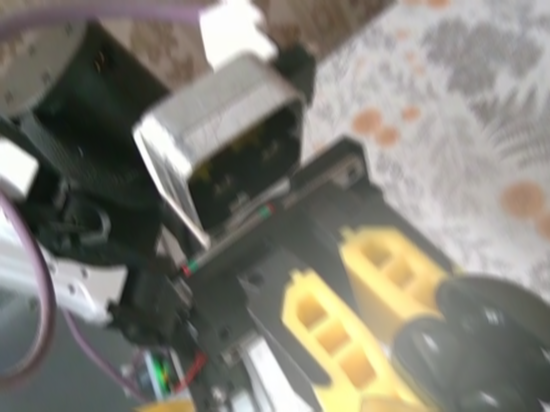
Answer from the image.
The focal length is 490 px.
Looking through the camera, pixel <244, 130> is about 12.7 cm away.
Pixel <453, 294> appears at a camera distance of 14.1 cm.
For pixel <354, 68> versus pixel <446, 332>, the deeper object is pixel <354, 68>.
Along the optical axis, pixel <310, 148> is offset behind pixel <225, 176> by 50.8 cm.
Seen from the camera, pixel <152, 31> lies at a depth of 66.5 cm.
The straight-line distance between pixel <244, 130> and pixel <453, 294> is 7.6 cm.
